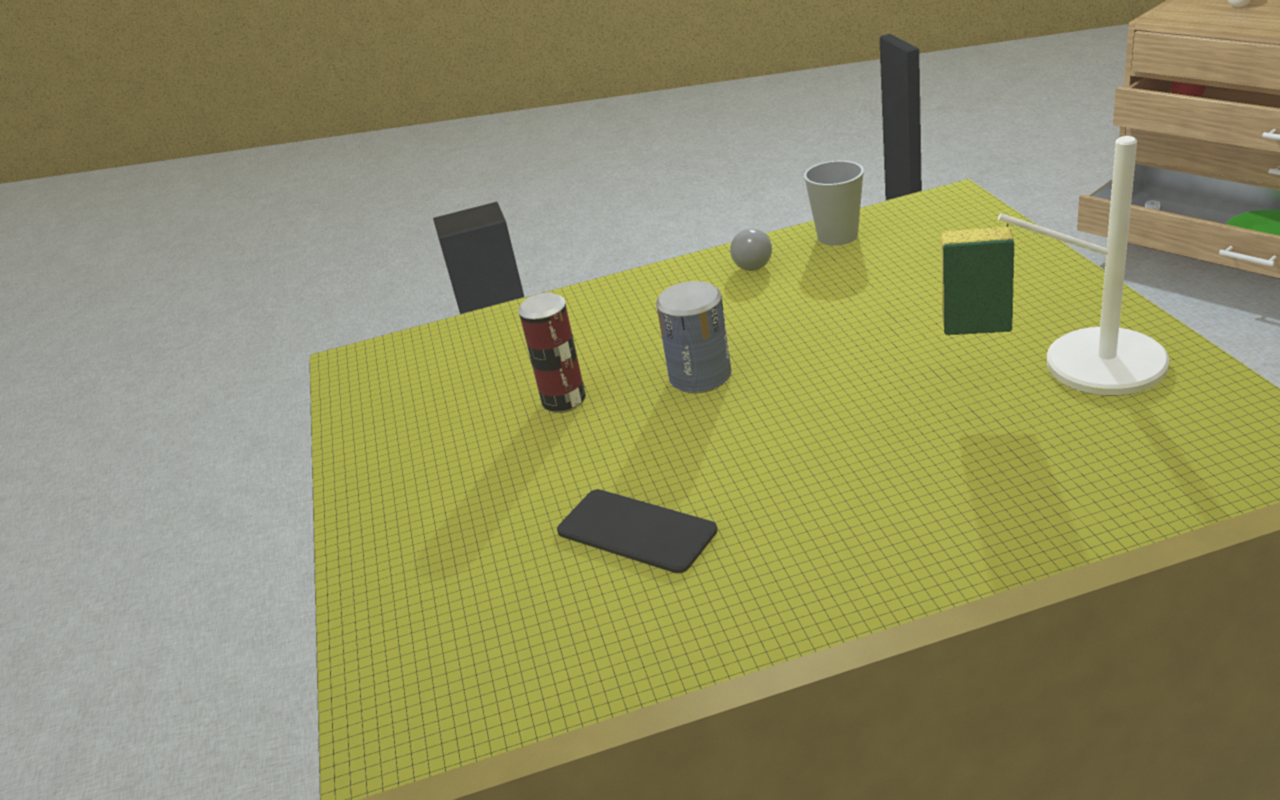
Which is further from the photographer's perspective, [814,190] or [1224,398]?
[814,190]

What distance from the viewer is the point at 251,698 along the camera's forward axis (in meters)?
2.03

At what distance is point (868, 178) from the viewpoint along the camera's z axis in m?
3.49

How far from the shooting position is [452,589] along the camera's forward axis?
41.69 inches

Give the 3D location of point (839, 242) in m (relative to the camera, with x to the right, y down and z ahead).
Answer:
(0.273, -0.215, 1.514)

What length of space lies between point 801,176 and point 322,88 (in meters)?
2.16

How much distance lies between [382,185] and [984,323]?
3320 mm

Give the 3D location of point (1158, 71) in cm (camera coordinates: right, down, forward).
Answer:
(122.3, -77.5, 261.1)

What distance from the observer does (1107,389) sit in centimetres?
114.0

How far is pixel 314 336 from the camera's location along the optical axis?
10.470ft

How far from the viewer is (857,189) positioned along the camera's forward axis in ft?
4.83

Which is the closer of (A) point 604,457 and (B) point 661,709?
(B) point 661,709

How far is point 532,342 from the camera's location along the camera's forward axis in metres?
1.23

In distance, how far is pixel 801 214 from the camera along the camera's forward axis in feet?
10.99

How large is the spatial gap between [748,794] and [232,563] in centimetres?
196.1

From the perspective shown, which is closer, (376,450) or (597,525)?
(597,525)

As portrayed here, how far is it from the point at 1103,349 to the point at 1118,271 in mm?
94
